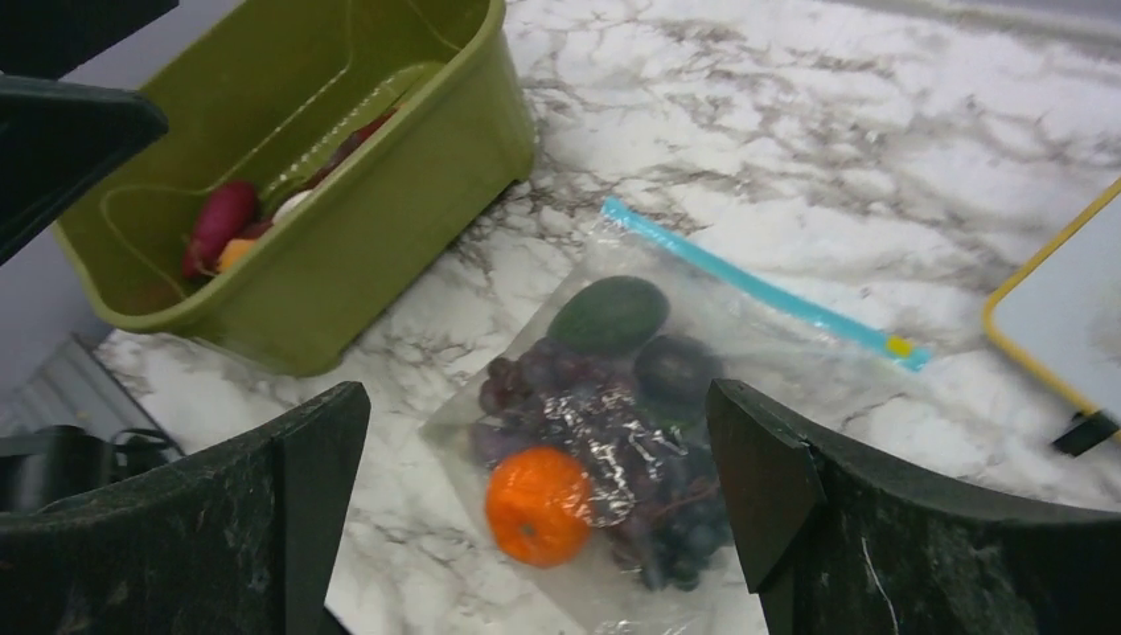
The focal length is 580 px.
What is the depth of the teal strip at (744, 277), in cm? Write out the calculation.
Real size ≈ 28.0 cm
Opposite edges: (603, 208), (924, 364)
Size in pixels = √((924 − 603)² + (364 − 208)²) = 357 px
Depth = focal length × real size ÷ size in pixels = 580 × 28.0 ÷ 357 = 45.5 cm
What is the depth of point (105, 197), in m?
0.509
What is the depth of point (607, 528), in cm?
33.1
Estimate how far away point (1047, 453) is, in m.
0.352
